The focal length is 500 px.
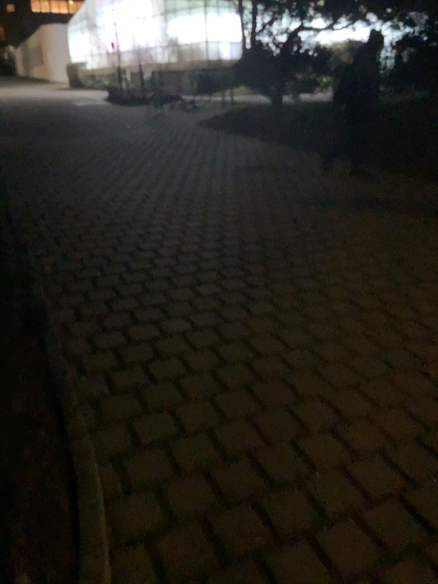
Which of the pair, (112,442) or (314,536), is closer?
(314,536)

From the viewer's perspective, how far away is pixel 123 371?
251 centimetres

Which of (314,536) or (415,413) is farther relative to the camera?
(415,413)

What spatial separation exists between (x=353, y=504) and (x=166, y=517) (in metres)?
0.67

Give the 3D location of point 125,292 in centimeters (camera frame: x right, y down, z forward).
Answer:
(-63, 4, 336)

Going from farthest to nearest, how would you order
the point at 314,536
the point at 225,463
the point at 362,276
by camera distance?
the point at 362,276, the point at 225,463, the point at 314,536

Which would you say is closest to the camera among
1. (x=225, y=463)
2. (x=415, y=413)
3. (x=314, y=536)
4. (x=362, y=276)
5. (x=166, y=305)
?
(x=314, y=536)

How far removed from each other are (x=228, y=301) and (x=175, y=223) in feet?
5.68

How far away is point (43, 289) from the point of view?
131 inches

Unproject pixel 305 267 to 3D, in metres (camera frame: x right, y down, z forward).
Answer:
(0.68, -0.14, 3.82)

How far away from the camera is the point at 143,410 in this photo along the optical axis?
7.32 feet

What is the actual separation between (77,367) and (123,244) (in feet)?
6.16

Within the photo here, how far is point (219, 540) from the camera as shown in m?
1.64

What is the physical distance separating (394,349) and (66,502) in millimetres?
1882

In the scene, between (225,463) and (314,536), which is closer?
(314,536)

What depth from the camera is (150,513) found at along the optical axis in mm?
1729

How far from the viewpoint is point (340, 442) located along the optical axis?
2.08 meters

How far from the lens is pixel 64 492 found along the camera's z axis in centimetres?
174

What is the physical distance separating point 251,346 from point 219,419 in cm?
65

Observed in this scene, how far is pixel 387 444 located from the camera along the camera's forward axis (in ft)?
6.81

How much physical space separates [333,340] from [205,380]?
835mm

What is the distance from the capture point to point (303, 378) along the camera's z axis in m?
2.50

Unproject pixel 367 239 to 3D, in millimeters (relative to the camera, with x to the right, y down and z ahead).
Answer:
(1343, -414, 4457)
